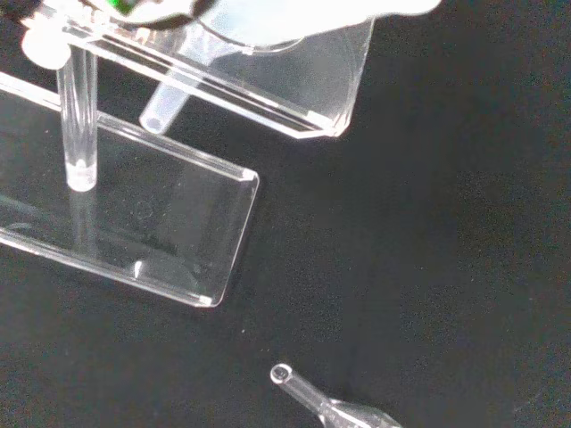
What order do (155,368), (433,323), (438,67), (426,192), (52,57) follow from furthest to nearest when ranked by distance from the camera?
(438,67), (426,192), (433,323), (155,368), (52,57)

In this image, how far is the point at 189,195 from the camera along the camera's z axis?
347 millimetres

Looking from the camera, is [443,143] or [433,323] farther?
[443,143]

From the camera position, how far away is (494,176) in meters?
0.438

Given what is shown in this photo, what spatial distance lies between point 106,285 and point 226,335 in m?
0.074

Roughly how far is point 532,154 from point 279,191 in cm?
23.1

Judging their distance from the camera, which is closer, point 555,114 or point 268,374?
point 268,374

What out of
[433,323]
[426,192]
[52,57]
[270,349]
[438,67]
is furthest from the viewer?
[438,67]

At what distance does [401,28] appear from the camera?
47.3 cm

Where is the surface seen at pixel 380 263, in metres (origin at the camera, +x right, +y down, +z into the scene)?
(0.063, 0.033, 0.373)

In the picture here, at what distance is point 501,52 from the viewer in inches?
19.79

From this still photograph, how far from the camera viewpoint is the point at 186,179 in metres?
0.350

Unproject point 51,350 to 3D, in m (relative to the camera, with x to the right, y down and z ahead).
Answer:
(-0.124, 0.072, 0.289)

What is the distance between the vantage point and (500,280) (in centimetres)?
39.9

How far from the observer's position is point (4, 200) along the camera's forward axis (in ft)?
1.021

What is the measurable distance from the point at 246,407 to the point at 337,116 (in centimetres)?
20.0

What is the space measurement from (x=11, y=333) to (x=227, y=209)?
139 millimetres

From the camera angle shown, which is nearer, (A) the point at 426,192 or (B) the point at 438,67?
(A) the point at 426,192

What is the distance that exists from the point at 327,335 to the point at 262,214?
0.089 metres

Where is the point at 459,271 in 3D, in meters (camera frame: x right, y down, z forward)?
(0.123, 0.041, 0.391)

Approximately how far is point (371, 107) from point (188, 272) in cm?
19.9

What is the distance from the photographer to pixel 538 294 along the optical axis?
1.326ft

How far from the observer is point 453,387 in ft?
1.160
